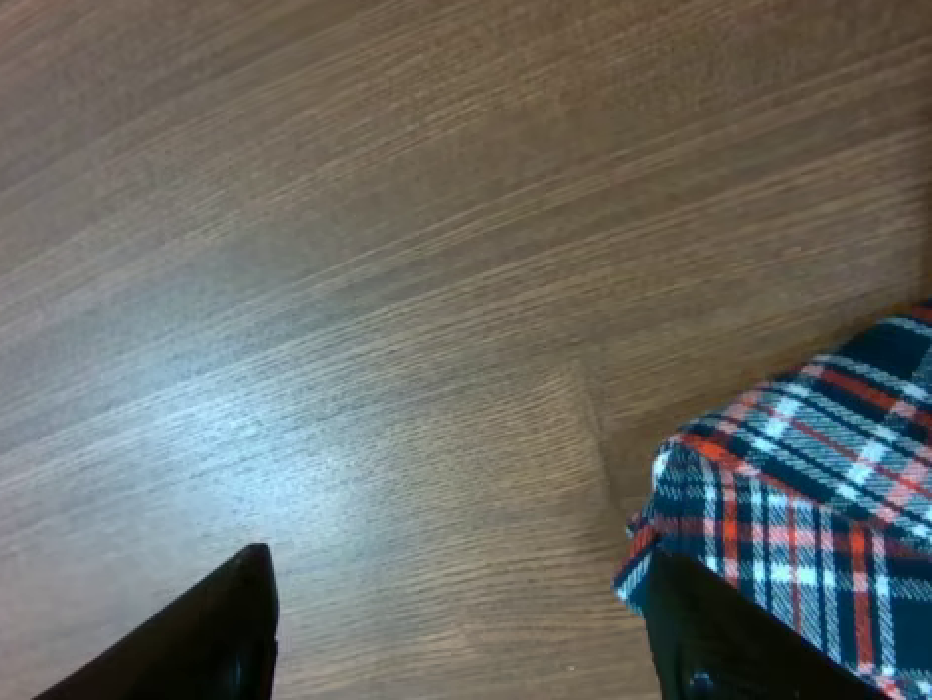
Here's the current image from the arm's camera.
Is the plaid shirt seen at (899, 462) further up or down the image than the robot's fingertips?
The plaid shirt seen at (899, 462) is further up in the image.
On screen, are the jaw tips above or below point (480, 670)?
In the frame, the jaw tips are above point (480, 670).
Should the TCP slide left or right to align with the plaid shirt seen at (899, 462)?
Easy: right.
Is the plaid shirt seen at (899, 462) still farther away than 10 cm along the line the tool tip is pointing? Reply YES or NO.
NO.
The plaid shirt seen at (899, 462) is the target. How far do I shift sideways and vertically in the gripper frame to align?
It's 12.4 cm to the right and 4.0 cm down.
